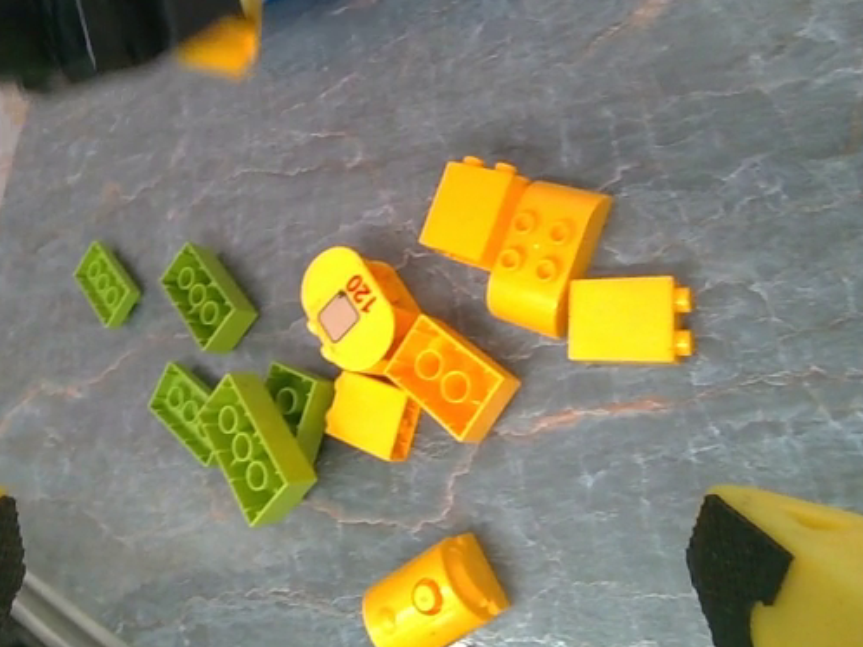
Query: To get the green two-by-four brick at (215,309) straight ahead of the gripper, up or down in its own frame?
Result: down
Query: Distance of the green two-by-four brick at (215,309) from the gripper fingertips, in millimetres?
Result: 300
